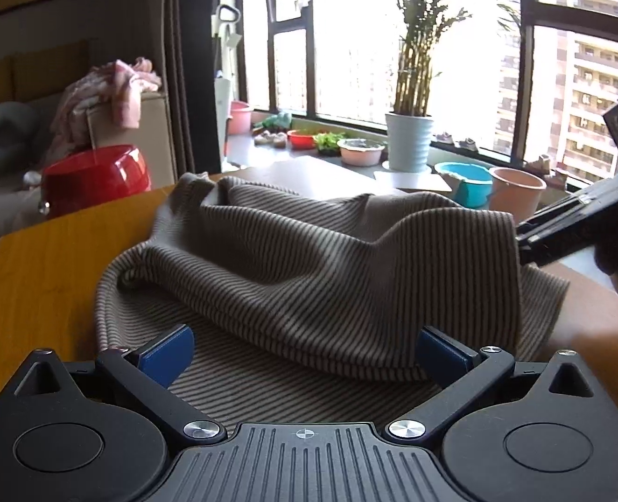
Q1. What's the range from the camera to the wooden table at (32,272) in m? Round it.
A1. 0.3 meters

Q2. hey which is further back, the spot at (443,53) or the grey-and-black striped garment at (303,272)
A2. The spot at (443,53)

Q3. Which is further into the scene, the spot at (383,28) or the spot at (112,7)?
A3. The spot at (383,28)

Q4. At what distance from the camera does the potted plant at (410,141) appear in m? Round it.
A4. 1.9 meters

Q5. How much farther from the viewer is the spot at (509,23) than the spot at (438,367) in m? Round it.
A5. 1.3 meters

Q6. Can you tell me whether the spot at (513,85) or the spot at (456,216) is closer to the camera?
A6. The spot at (456,216)

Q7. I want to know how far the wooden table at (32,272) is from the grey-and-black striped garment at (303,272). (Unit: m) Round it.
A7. 0.3 meters

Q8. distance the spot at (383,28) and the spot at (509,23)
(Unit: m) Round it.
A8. 1.0 meters

